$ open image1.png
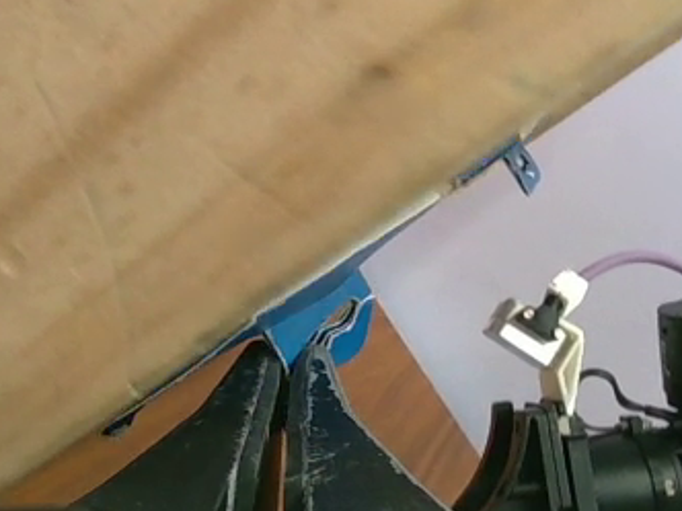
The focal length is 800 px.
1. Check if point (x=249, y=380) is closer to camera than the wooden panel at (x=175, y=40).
No.
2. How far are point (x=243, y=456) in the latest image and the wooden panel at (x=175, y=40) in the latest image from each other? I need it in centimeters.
4.7
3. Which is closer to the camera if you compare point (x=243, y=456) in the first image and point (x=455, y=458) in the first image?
point (x=243, y=456) in the first image
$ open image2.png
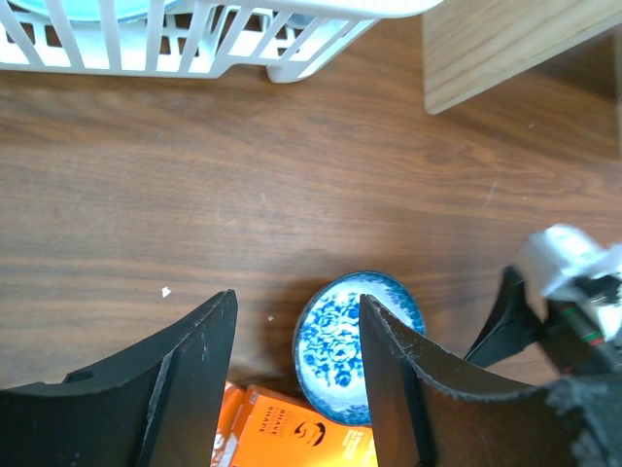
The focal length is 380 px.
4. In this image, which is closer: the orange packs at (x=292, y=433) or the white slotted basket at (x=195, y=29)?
white slotted basket
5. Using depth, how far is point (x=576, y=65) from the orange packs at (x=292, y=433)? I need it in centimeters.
61.2
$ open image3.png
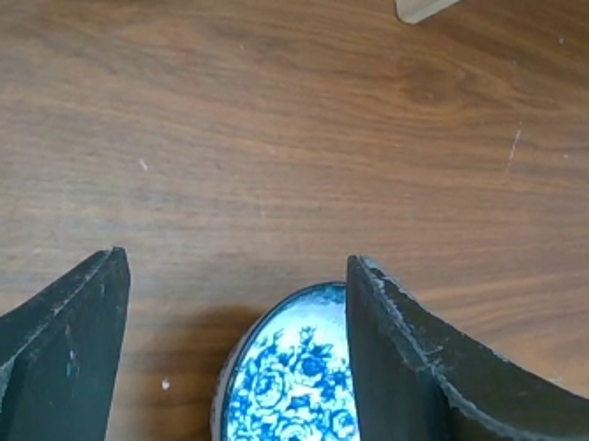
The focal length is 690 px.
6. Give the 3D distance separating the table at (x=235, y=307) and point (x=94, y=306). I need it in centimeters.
23.1
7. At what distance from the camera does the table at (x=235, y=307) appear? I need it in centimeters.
34.8
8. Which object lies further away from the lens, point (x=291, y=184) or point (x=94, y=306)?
point (x=291, y=184)
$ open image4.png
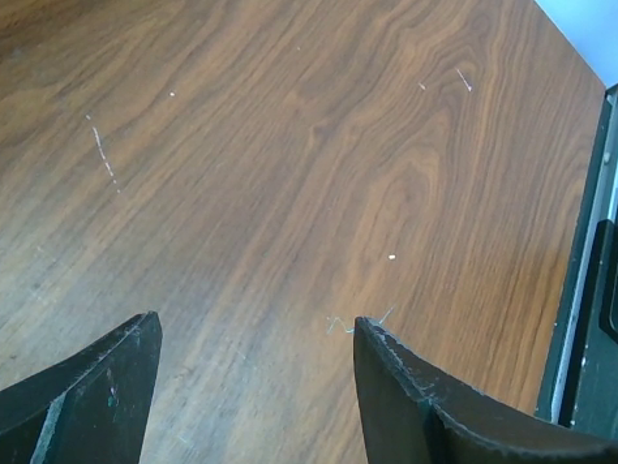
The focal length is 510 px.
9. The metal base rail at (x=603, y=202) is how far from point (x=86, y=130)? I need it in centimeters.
51.4
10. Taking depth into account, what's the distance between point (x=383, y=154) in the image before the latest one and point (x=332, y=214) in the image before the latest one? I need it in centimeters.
5.7
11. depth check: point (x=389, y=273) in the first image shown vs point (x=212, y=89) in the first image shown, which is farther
point (x=389, y=273) in the first image shown
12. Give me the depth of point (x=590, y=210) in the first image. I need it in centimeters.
72.0
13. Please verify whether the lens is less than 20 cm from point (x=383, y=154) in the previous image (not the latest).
No.
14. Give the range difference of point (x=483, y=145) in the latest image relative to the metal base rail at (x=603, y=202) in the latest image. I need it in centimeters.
-9.5
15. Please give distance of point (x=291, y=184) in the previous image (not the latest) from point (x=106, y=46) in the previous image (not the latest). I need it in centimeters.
12.2
